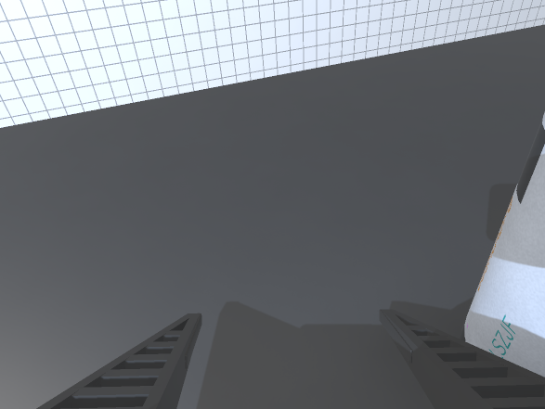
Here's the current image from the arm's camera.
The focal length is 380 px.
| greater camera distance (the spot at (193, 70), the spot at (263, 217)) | the spot at (193, 70) |
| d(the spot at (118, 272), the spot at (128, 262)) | 8 mm |
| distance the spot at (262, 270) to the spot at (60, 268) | 110 mm |
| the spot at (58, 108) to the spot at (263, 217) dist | 403 mm |
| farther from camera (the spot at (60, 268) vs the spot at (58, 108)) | the spot at (58, 108) |
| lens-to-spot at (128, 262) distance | 204 mm |
